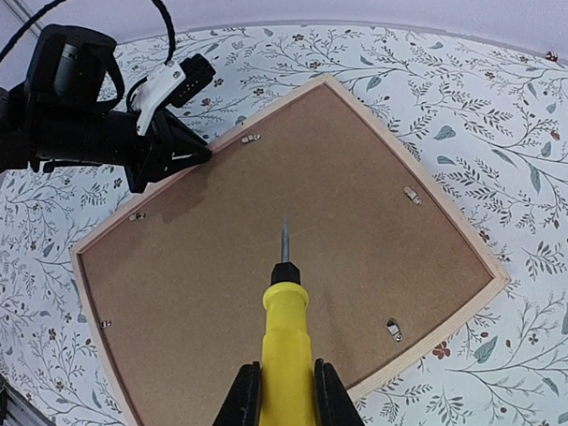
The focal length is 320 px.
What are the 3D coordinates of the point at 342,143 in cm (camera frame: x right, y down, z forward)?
(6.6, -7.9, 35.5)

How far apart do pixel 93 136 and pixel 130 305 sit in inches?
7.84

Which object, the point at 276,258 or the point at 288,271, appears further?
the point at 276,258

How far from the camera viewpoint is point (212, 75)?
0.281 meters

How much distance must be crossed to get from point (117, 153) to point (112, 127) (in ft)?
0.085

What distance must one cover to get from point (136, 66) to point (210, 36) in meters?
0.156

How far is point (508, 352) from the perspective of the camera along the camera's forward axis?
0.248 metres

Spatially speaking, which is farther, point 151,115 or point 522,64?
point 522,64

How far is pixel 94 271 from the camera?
0.367 meters

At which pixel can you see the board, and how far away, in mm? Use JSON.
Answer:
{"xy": [356, 235], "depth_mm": 314}

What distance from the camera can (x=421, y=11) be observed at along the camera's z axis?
1.331 feet

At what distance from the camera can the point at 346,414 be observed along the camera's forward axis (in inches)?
2.51

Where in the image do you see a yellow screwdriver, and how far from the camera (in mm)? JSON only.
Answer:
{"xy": [286, 347], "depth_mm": 98}

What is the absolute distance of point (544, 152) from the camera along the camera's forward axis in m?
0.310

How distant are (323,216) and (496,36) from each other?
1.419 ft

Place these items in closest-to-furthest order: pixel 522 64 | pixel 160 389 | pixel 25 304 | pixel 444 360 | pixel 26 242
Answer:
pixel 444 360
pixel 160 389
pixel 522 64
pixel 25 304
pixel 26 242

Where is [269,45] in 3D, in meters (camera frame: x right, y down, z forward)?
(-0.022, -0.267, 0.461)

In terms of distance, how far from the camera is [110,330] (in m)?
0.332

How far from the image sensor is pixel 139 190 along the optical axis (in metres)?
0.309
